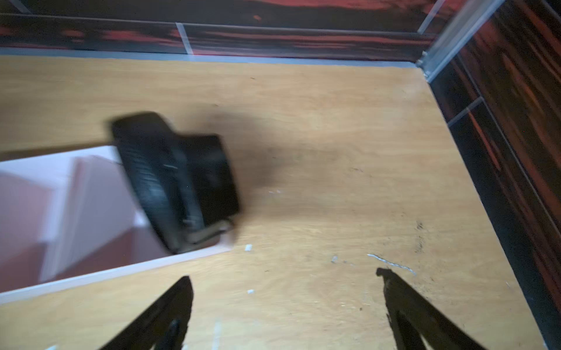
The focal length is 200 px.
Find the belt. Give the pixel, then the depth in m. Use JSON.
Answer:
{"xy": [169, 181], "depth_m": 0.134}

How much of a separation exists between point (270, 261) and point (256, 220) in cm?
5.1

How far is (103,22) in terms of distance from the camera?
0.337 metres

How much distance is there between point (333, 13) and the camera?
0.350 metres

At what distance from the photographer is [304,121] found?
33.6 cm

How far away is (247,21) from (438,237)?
0.448m

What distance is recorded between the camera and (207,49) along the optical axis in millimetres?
389

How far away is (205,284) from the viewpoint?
0.227 metres

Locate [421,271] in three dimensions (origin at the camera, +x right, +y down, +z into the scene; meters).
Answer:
(0.184, 0.120, 0.258)

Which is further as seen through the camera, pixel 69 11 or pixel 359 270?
pixel 69 11

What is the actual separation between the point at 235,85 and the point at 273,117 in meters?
0.094

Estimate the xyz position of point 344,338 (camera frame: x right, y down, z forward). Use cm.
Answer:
(7.1, 17.3, 22.1)

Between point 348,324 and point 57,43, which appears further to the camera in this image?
point 57,43

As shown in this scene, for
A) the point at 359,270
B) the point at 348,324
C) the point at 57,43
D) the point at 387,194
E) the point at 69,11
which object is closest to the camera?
the point at 348,324

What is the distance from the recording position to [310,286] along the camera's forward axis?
0.238 m

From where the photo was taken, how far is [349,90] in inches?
14.82

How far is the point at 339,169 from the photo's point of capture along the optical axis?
1.002 feet
